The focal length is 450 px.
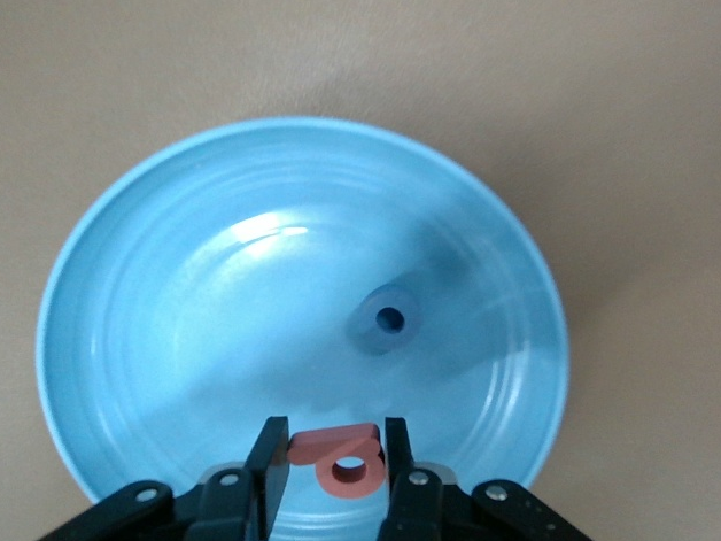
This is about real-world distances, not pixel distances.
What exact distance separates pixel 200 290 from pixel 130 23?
0.321 feet

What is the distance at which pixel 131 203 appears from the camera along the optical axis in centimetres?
15.4

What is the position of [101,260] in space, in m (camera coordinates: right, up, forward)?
(-0.094, 0.004, 0.161)

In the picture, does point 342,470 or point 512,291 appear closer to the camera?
point 342,470

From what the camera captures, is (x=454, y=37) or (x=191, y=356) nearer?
(x=454, y=37)

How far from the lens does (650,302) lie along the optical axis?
0.187 metres

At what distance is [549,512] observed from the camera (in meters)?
0.100

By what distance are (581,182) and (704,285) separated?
0.072 metres

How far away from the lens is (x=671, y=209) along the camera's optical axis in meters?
0.177

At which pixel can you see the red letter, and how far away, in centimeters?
[335, 462], 14.3 centimeters

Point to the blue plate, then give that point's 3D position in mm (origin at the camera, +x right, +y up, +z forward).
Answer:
(164, 280), at (-75, -4, 171)

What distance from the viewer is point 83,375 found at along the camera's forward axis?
172mm

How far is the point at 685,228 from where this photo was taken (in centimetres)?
17.9

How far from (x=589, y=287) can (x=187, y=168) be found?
0.536 ft

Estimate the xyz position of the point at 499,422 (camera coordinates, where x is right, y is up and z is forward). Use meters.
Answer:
(0.058, -0.064, 0.185)

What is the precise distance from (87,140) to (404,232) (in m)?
0.123

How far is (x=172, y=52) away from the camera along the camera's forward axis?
6.25 inches

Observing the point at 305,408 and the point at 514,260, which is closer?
the point at 514,260

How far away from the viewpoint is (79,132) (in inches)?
6.48
